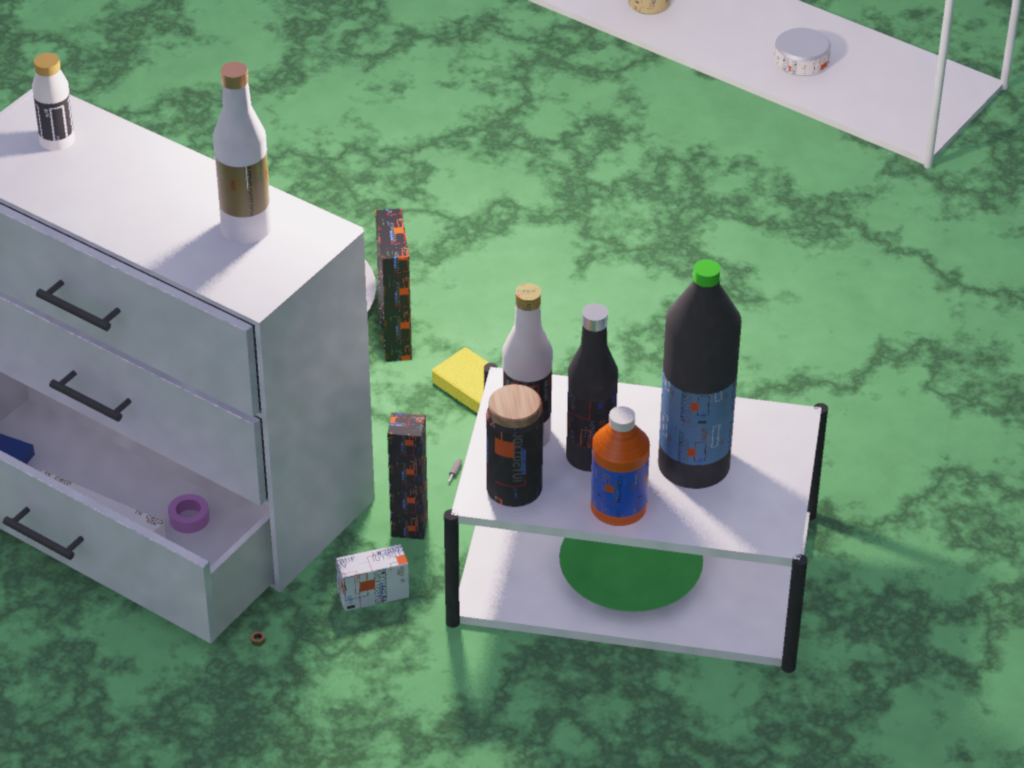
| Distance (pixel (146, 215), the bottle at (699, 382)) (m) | 0.69 |
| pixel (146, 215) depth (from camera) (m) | 3.33 |
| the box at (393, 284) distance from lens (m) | 3.71 |
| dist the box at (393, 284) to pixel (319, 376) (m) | 0.38 |
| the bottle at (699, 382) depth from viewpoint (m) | 3.25 |
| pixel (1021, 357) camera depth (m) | 3.82 |
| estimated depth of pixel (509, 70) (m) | 4.29 |
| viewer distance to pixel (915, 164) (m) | 4.13 |
